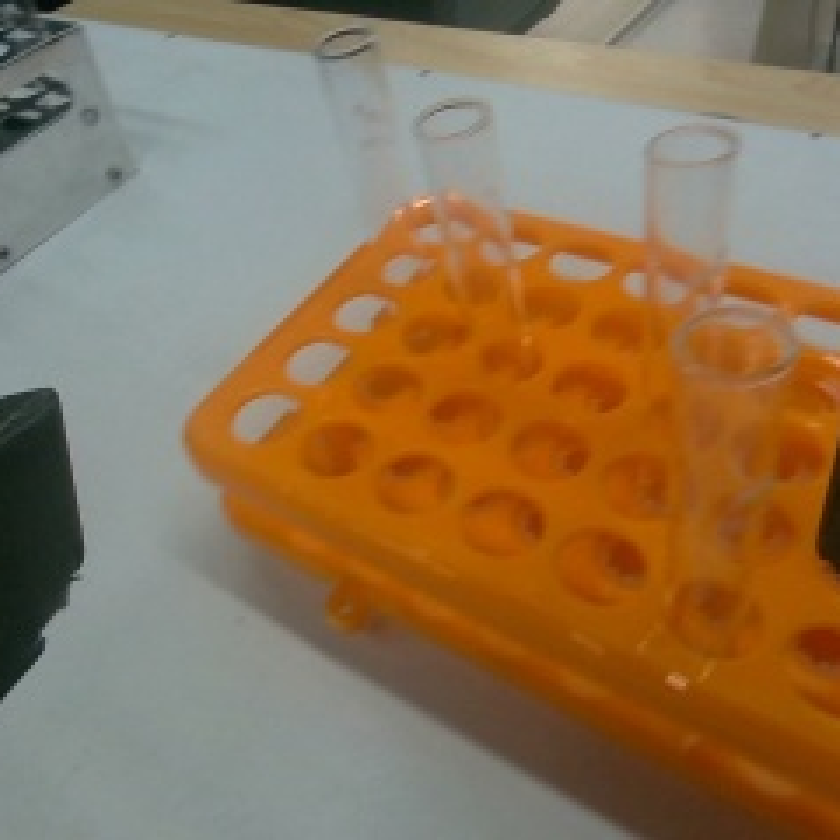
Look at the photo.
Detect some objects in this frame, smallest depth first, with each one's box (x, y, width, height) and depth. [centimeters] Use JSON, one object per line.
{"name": "clear glass test tube", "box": [665, 304, 133, 361], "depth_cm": 10.2}
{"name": "clear glass test tube", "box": [644, 122, 98, 277], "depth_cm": 12.9}
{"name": "clear glass test tube", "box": [413, 98, 123, 273], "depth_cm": 14.4}
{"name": "clear glass test tube", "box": [315, 24, 98, 214], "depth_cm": 18.3}

